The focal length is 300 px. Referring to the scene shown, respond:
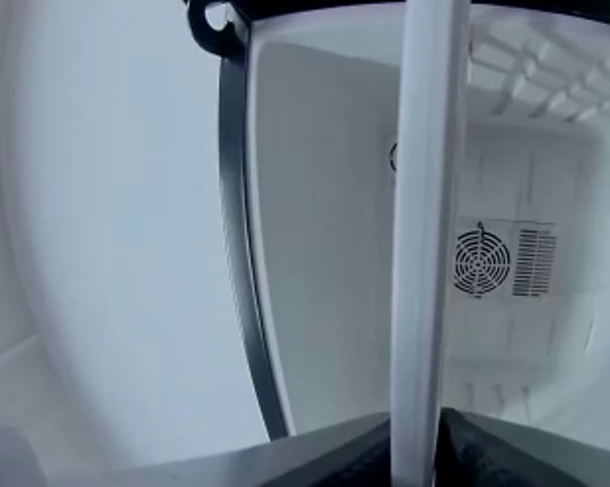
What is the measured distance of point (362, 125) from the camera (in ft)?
0.94

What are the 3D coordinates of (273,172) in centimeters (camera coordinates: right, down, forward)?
(-1.9, -4.1, 18.3)

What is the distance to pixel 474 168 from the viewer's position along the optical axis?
283 millimetres

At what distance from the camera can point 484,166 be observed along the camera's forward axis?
0.28 meters

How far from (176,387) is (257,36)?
0.95 metres

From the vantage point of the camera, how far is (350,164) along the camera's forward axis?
0.28 m

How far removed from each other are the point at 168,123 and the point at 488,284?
69.3cm

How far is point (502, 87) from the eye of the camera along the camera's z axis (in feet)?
0.57

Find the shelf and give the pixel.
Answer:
(437, 168)

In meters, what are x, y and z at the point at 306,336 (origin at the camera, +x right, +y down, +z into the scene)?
(-0.001, 0.070, 0.228)

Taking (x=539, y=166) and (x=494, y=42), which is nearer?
(x=494, y=42)

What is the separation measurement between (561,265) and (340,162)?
0.27m

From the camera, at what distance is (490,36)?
11.6cm

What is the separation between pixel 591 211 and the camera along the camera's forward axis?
0.23m

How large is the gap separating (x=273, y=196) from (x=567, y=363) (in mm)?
402

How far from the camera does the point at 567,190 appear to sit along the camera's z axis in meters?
0.24

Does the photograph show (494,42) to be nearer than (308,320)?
Yes

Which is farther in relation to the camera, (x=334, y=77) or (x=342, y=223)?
(x=342, y=223)
